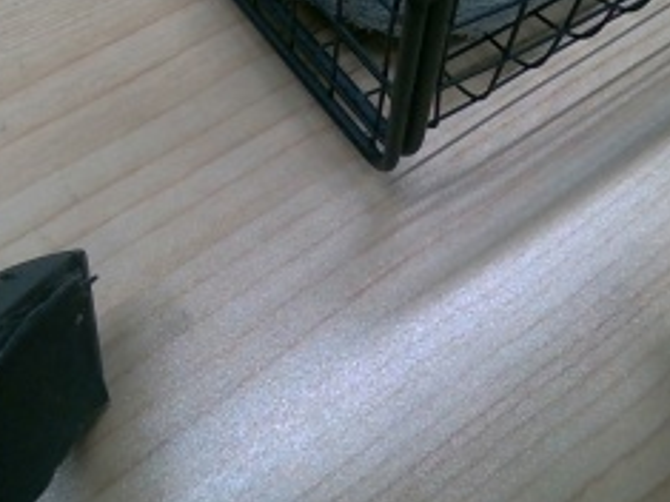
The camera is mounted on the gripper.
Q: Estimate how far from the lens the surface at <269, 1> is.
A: 5.2 inches
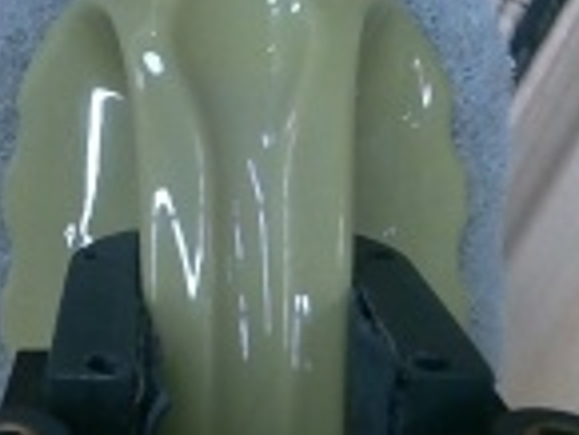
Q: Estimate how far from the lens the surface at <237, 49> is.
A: 3.8 inches
